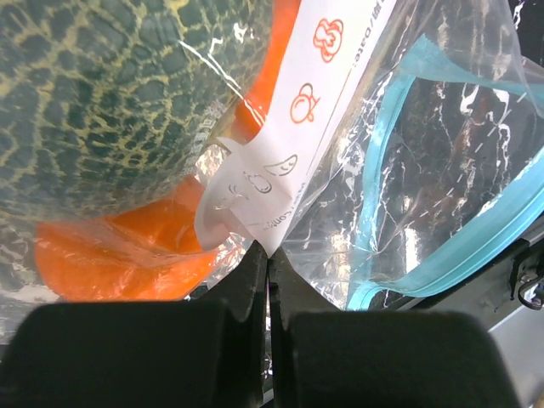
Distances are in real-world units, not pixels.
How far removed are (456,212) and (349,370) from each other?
0.330m

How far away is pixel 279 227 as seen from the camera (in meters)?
0.129

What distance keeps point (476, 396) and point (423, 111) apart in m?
0.276

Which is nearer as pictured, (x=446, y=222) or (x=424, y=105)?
(x=424, y=105)

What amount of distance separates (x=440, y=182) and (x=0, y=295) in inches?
13.15

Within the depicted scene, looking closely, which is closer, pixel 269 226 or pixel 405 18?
pixel 269 226

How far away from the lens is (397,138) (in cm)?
26.5

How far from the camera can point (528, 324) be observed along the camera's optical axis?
525mm

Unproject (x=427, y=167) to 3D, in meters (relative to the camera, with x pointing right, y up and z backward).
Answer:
(0.136, 0.035, -0.291)

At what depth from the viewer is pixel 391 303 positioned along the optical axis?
34.1cm

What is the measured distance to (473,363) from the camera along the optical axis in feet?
0.100

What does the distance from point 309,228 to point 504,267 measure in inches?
12.63

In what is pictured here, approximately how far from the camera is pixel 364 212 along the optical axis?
275mm

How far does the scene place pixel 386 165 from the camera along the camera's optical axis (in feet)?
0.882

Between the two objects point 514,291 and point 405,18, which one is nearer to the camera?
point 405,18

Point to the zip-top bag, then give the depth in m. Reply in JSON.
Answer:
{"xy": [441, 154], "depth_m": 0.293}

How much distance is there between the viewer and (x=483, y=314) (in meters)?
0.438

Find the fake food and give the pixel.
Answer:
[110,93]

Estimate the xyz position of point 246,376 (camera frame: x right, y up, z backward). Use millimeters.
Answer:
(-5, -31, -61)
